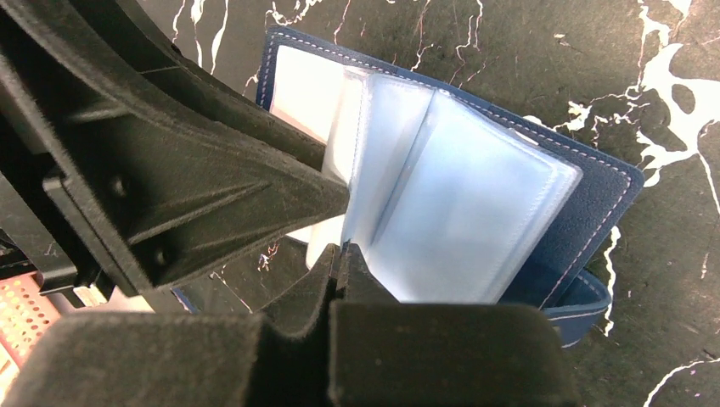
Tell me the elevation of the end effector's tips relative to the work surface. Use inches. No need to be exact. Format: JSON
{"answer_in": 2}

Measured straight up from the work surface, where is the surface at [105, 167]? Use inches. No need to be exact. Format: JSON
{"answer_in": 4}

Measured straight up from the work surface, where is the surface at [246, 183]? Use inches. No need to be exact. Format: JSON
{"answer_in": 3}

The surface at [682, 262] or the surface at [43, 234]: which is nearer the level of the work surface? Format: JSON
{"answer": "surface at [682, 262]"}

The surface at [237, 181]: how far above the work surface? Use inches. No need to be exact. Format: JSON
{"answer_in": 3}

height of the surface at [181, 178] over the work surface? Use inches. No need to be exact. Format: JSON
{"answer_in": 4}

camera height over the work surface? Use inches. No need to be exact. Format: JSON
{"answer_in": 6}

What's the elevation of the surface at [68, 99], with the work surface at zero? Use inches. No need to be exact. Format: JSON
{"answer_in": 5}

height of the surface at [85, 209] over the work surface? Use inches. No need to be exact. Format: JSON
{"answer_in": 5}

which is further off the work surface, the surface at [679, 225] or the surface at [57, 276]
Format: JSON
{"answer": "surface at [57, 276]"}

